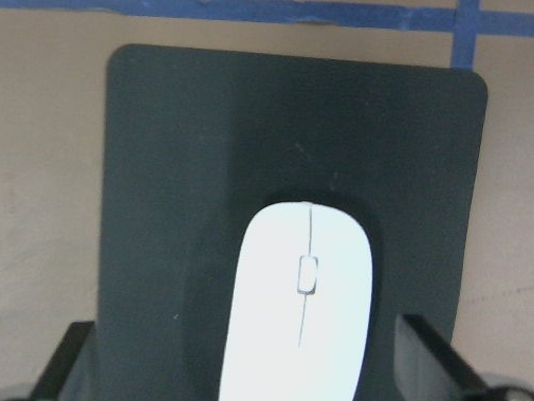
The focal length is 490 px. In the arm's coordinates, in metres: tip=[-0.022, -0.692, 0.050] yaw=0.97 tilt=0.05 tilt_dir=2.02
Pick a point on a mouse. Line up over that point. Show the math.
Mouse: pixel (302, 286)
Spot straight below the gripper: (234, 288)
Error right in the image: about 0.027 m
Error up in the image: about 0.001 m
Image right, in the arm's axes = (cos(yaw), sin(yaw)) = (cos(0.97), sin(0.97)) = (0.565, 0.825)
Image up, in the arm's axes = (-sin(yaw), cos(yaw)) = (-0.825, 0.565)
Move = error right * image right + error up * image up = 0.027 * (0.565, 0.825) + 0.001 * (-0.825, 0.565) = (0.014, 0.023) m
Target = tip + move = (-0.022, -0.692) + (0.014, 0.023) = (-0.008, -0.669) m
Length of the move = sqrt(0.014^2 + 0.023^2) = 0.027 m
Lined up before moving (within 0.02 m)? 0.027 >= 0.02, so no
